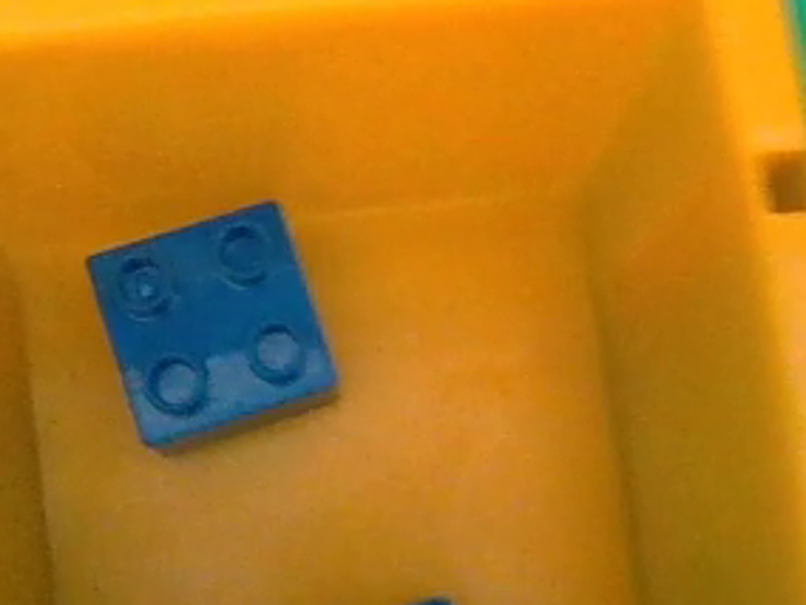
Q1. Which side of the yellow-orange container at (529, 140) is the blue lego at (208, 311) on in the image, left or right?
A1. left

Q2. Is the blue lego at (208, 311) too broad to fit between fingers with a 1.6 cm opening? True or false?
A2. True

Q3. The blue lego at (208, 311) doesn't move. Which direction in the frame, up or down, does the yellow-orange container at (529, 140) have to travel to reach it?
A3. down

